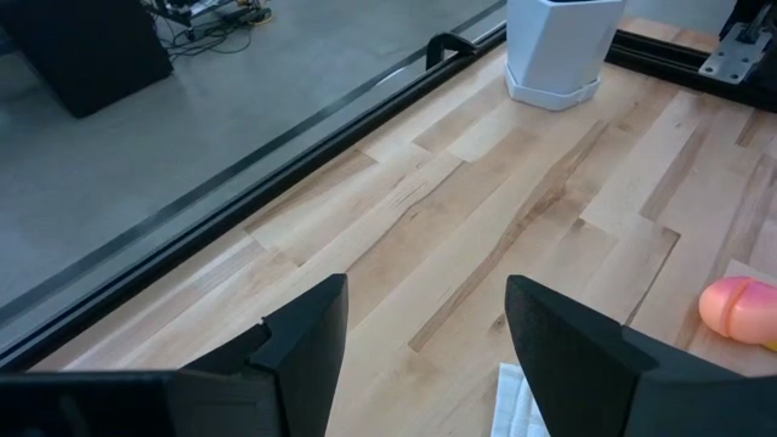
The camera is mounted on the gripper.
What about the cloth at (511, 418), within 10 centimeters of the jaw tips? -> No
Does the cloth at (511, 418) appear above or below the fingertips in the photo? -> Below
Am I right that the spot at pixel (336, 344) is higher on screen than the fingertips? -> No
